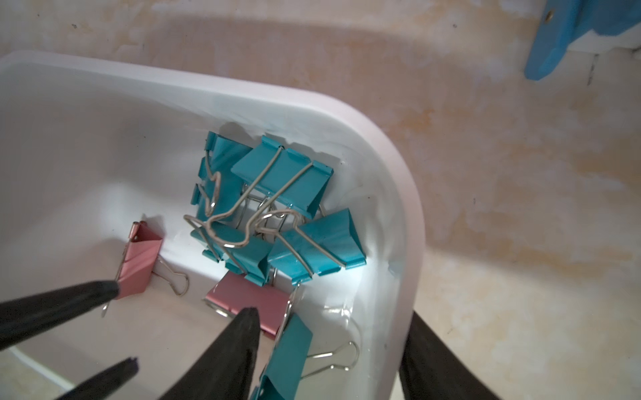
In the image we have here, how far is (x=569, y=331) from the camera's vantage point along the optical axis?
12.5 centimetres

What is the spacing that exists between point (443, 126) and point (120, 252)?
26.8 cm

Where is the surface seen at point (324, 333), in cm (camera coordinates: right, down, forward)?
(0.3, 9.0, 15.9)

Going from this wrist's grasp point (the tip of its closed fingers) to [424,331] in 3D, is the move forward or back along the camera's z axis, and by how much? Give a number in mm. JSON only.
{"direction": "back", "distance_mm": 19}

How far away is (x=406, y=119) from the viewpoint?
138mm

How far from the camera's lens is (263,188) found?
0.480ft

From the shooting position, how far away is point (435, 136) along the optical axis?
0.135 meters

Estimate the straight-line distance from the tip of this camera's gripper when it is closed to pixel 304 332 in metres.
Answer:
0.072

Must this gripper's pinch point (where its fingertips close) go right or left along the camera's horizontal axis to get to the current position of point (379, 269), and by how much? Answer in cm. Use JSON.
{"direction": "right", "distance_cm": 3.4}

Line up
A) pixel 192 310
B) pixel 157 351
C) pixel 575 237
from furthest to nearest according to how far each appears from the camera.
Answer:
1. pixel 192 310
2. pixel 157 351
3. pixel 575 237

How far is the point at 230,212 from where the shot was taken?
15.6 cm

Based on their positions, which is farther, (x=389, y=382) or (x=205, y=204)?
(x=205, y=204)

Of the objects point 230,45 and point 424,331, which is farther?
point 230,45

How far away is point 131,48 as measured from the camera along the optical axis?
18.5 centimetres

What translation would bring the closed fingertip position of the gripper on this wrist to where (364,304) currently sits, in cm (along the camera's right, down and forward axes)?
(2.8, 1.2, 4.8)

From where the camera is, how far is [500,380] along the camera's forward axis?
13.5 centimetres

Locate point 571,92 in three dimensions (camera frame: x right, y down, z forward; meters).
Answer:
(0.133, -0.052, 0.118)

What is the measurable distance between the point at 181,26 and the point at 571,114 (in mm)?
259

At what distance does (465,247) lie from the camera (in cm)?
13.5

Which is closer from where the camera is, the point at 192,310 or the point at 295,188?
the point at 295,188

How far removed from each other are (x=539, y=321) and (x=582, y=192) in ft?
0.232

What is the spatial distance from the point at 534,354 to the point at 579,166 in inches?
4.02

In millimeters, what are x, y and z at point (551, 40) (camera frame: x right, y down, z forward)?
(113, -72, 109)

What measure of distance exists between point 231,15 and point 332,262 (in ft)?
0.579

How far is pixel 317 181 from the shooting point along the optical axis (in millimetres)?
144

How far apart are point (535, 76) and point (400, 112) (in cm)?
6.9

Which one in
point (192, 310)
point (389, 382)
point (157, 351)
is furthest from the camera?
point (192, 310)
